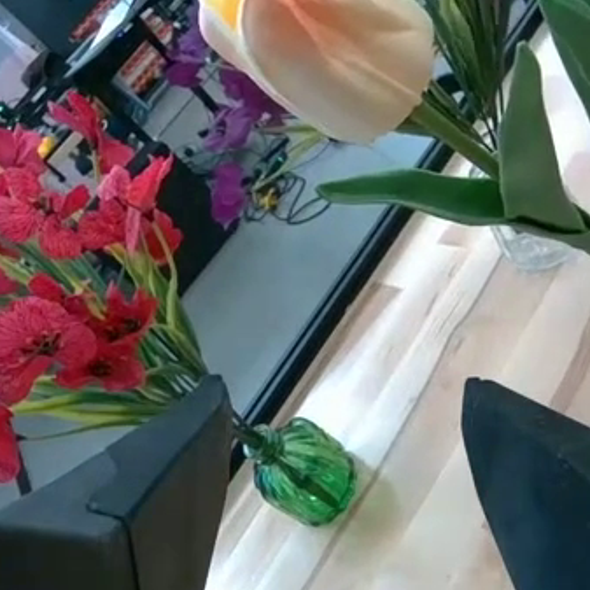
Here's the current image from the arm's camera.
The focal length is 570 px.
What's the minimum gripper opening that fits around the green vase near (302, 461), in cm?

7.4 centimetres.

How far does the green vase near (302, 461) lie from the point of view of this shot, in cm?

41.0 centimetres.

